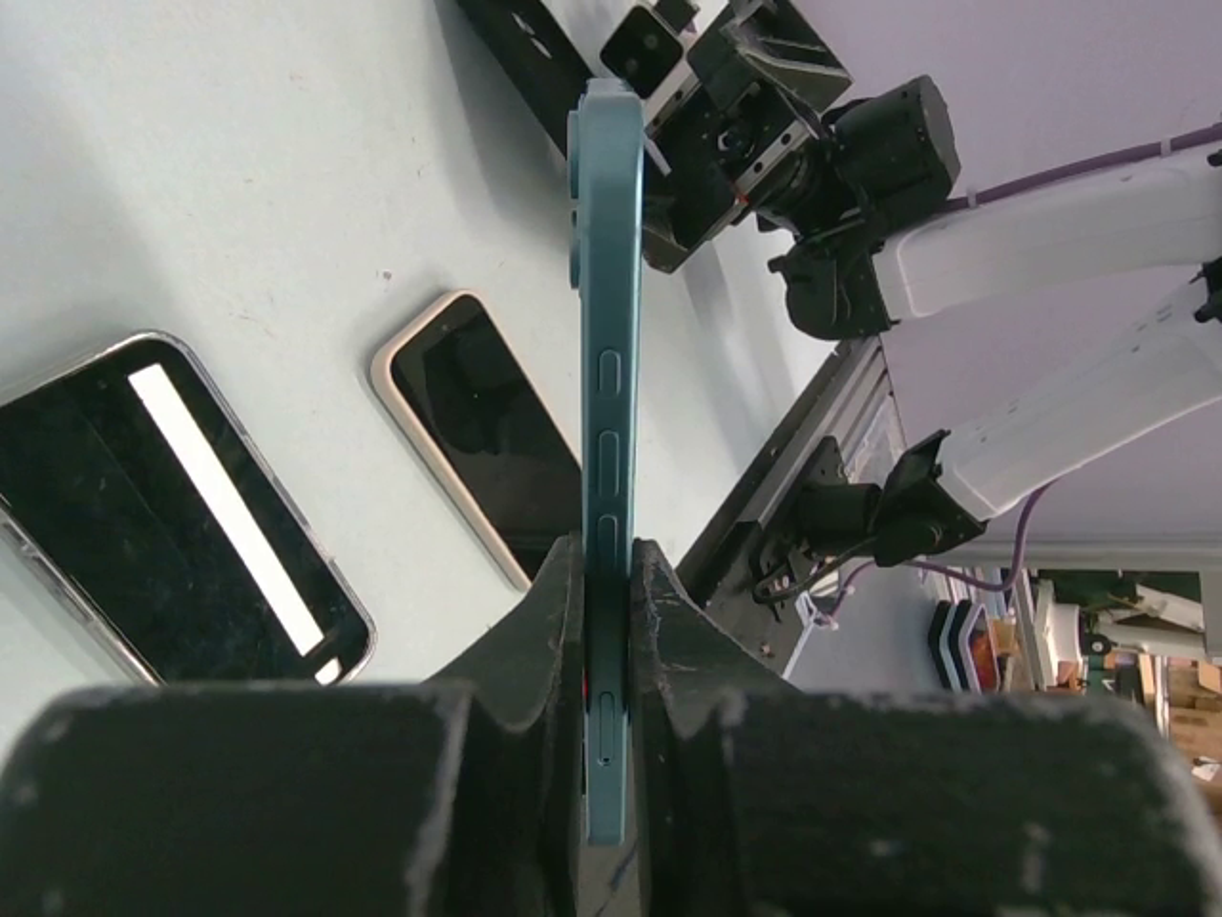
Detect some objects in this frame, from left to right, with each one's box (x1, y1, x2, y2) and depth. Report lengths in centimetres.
1. black smartphone: [0, 332, 374, 684]; 24.1 cm
2. black smartphone: [370, 290, 582, 588]; 34.9 cm

